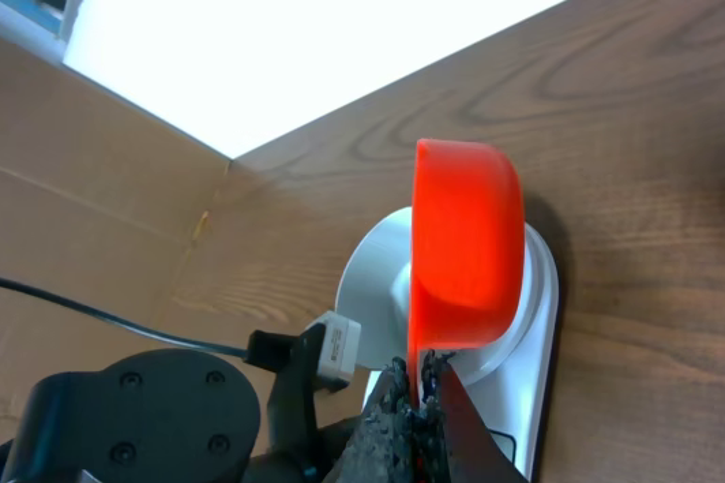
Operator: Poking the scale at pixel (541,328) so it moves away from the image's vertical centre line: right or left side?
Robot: Left.
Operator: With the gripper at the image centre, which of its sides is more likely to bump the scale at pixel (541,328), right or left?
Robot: Right.
